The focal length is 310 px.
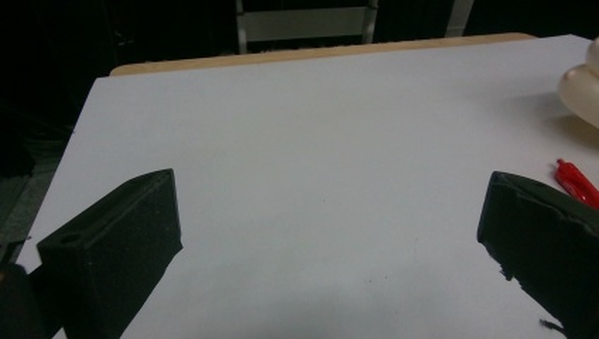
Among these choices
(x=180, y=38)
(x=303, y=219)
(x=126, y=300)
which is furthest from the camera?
(x=180, y=38)

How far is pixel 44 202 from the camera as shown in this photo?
0.217 meters

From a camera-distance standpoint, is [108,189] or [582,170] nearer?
[108,189]

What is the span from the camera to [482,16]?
1.338 meters

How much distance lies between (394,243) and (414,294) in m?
0.034

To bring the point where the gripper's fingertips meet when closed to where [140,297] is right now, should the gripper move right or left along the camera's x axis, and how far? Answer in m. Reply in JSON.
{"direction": "left", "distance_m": 0.047}

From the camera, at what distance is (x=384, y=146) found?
0.911 feet

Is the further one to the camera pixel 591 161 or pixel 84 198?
pixel 591 161

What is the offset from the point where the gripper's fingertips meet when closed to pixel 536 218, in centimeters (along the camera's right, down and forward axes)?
(4.5, 0.4, -4.4)

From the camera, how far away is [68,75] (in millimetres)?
1235

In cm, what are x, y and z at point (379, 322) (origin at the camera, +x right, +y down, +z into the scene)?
(4.1, 7.8, 15.6)

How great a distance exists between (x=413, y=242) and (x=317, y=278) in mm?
68

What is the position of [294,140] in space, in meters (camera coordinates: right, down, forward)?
(-0.005, -0.027, 0.281)

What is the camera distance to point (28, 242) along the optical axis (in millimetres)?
190

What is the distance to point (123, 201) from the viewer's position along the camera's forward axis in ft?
0.230

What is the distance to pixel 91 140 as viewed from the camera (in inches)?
10.85

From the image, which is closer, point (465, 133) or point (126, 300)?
point (126, 300)

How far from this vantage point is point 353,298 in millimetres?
166

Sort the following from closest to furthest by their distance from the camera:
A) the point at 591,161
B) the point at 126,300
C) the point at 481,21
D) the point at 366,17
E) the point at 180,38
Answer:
the point at 126,300 < the point at 591,161 < the point at 481,21 < the point at 180,38 < the point at 366,17

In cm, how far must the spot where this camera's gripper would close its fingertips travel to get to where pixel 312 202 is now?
10.9

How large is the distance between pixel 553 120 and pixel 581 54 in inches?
11.26

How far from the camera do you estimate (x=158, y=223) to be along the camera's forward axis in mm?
78

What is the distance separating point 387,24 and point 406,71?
219.0 cm

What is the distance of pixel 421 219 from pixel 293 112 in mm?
171

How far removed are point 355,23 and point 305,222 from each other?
1831mm

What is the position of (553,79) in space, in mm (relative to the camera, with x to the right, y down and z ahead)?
(338, -121, 406)

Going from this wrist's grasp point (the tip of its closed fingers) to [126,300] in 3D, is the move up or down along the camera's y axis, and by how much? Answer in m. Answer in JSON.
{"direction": "down", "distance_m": 0.021}
